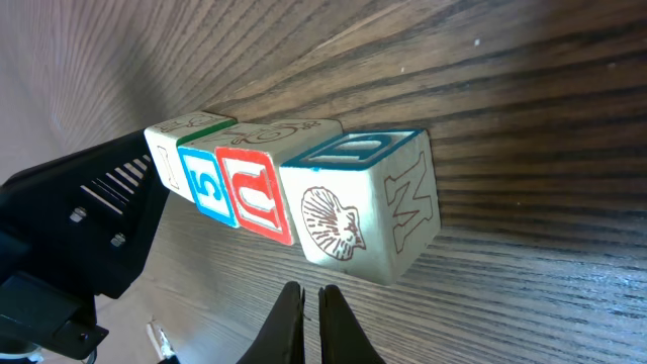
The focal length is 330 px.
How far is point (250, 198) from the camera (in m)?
0.103
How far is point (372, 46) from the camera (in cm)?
8.7
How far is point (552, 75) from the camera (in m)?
0.064
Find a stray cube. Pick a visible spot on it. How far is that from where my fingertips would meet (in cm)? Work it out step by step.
Where the fingertips would meet: at (320, 300), depth ≈ 9.5 cm
Stray cube: at (360, 181), depth ≈ 7.1 cm
Ahead = object depth - fingertip depth = 7.1 - 9.5 = -2.4 cm
Right of the fingertips ≈ 0.9 cm
Down from the fingertips ≈ -3.5 cm
Straight-line distance = √(ahead² + right² + down²) = √((-2.4)² + 0.9² + (-3.5)²) = 4.3 cm
